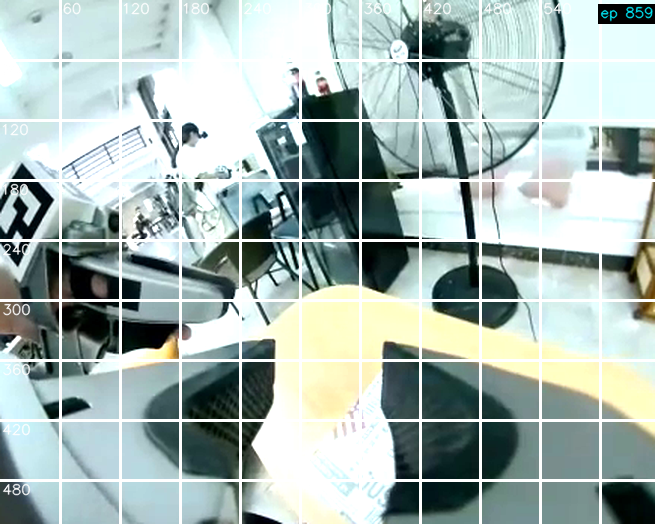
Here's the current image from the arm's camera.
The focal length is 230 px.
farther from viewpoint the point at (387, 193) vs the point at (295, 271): the point at (295, 271)
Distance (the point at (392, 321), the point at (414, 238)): 38.6 inches
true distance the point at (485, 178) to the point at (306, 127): 31.0 inches
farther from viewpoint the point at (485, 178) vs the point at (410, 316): the point at (485, 178)
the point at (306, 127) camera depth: 29.1 inches
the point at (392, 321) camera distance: 21.1 inches
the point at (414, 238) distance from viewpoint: 54.5 inches
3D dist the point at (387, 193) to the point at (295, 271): 38.0 inches
